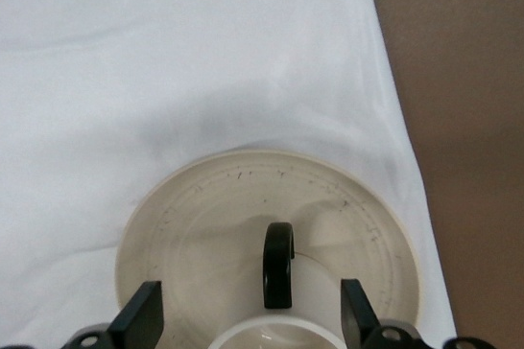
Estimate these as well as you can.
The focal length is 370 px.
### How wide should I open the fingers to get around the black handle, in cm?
1.6cm

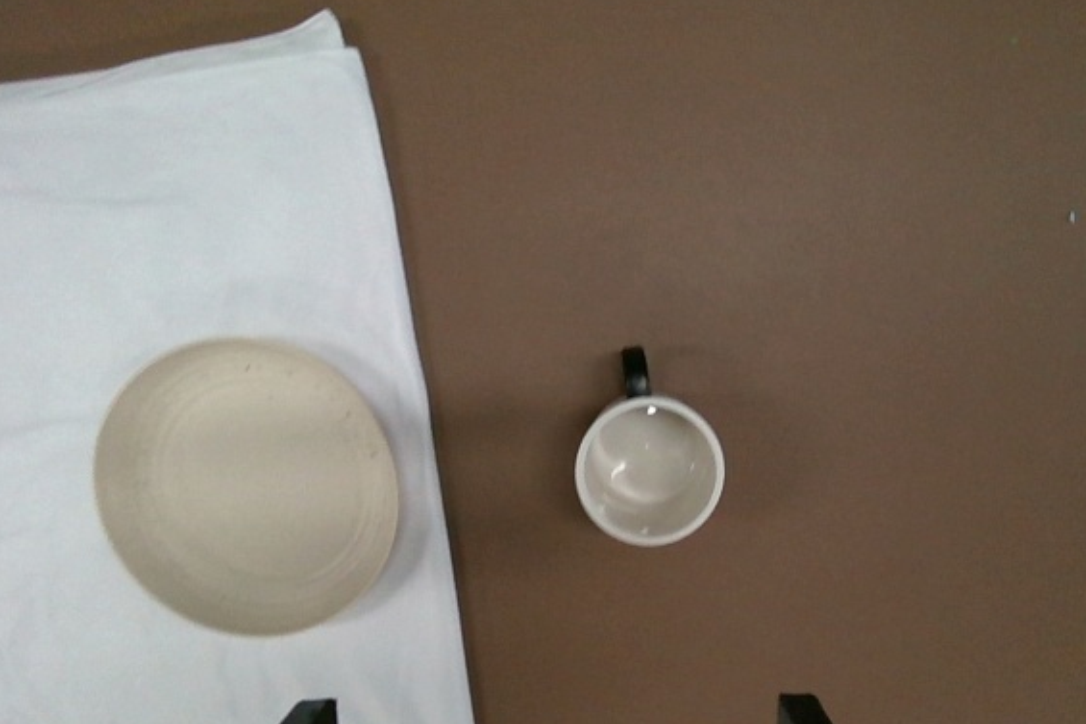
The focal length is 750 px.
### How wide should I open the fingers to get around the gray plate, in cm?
22.0cm

